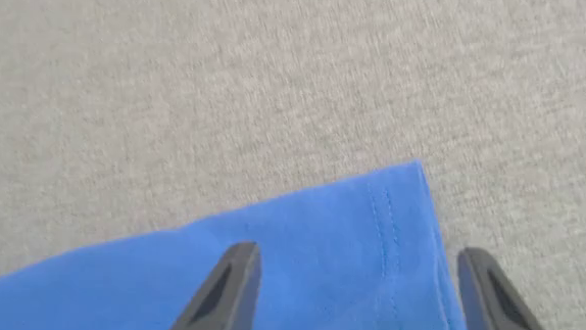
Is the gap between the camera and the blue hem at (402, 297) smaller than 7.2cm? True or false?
False

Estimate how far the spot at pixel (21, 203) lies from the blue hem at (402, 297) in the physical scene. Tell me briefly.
I'd say 17cm.

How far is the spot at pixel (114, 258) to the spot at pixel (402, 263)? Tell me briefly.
Just about 10cm.

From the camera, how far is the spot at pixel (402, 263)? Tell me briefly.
Somewhere near 15cm.

